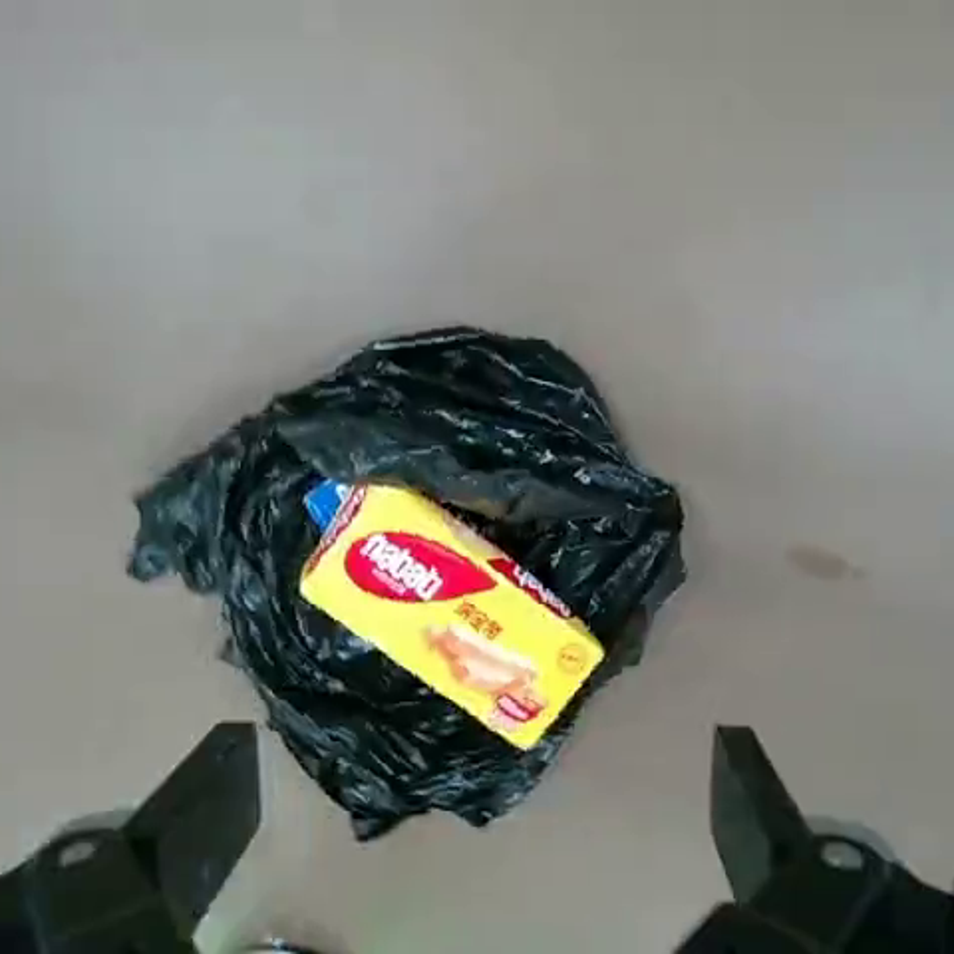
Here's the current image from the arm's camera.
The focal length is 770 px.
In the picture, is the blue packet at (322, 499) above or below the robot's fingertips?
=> above
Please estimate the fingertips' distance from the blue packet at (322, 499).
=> approximately 41.1 centimeters
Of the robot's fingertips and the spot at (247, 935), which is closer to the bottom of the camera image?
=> the spot at (247, 935)
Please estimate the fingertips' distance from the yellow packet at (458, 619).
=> approximately 38.2 centimeters
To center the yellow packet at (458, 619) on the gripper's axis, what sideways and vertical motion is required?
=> left: 4.8 centimeters / down: 8.7 centimeters
